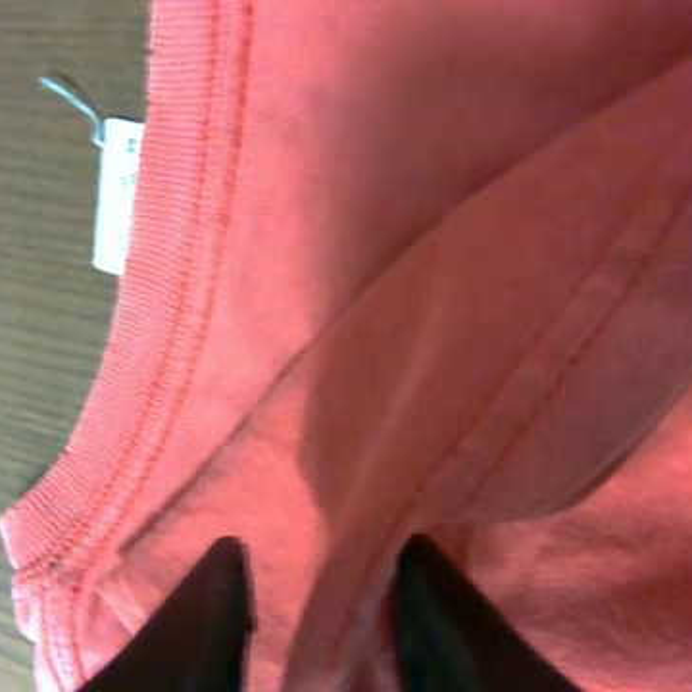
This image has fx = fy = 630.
**Seen from the wrist camera, if a straight sideways move brings the gripper against the white tag seen at (x=123, y=131), which side of the white tag seen at (x=123, y=131), left or right, gets touched?**
right

**To keep clear of the white tag seen at (x=123, y=131), should the operator jog the gripper to the left or right, as seen in the camera image?**
right

